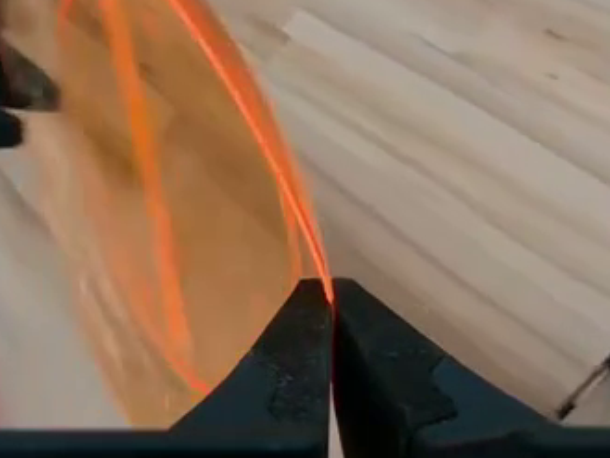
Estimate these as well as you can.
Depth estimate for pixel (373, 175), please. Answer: Somewhere near 387 millimetres.
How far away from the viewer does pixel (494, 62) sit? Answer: Pixel (494, 62) sits about 387 millimetres away.
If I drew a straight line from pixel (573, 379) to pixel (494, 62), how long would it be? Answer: About 197 millimetres apart.
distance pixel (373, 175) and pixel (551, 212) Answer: They're about 107 millimetres apart.
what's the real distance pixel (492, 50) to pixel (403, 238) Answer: Around 138 millimetres.
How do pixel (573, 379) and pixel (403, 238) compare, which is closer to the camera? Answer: pixel (573, 379)
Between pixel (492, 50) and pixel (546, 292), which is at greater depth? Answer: I think pixel (492, 50).
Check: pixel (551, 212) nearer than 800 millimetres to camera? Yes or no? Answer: yes
